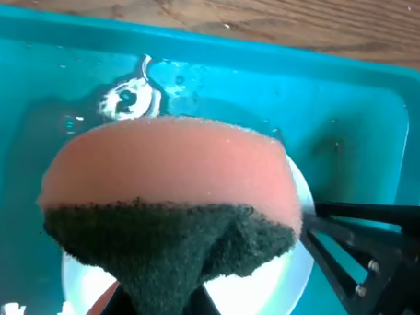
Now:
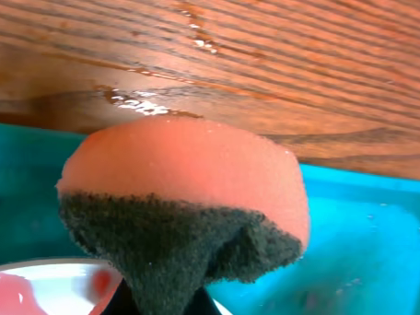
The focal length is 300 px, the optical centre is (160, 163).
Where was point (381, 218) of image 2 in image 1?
[376, 98]
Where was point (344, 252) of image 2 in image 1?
[355, 118]
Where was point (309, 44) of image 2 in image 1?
out of view
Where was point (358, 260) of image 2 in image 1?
[363, 124]
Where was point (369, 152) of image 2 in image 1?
[367, 57]
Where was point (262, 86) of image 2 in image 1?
[305, 17]
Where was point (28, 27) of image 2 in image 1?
out of view
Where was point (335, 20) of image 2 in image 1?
out of view
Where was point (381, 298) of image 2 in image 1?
[379, 150]
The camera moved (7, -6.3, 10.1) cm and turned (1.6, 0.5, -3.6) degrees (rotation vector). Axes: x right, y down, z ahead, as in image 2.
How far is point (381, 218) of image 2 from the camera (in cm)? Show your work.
Same point in image 1: (376, 98)
Lens distortion: small
Without the rotation = (376, 98) rotated by (-1.6, -0.5, 3.6) degrees = (374, 121)
Shift in y = 121 - 218 = -97 px
Pixels from centre = 121 - 163 = -42 px
Depth = (focal length * move down - pixels from centre * move ahead) / shift = (300 * (-6.3) - (-42) * 10.1) / (-97) = (-1890 - (-424.2)) / (-97) = -1465.8 / (-97) = 15.1 cm
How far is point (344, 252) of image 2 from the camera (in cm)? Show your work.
Same point in image 1: (355, 118)
Lens distortion: small
Without the rotation = (355, 118) rotated by (-1.6, -0.5, 3.6) degrees = (353, 139)
Shift in y = 139 - 252 = -113 px
Pixels from centre = 139 - 163 = -24 px
Depth = (focal length * move down - pixels from centre * move ahead) / shift = (300 * (-6.3) - (-24) * 10.1) / (-113) = (-1890 - (-242.4)) / (-113) = -1647.6 / (-113) = 14.6 cm
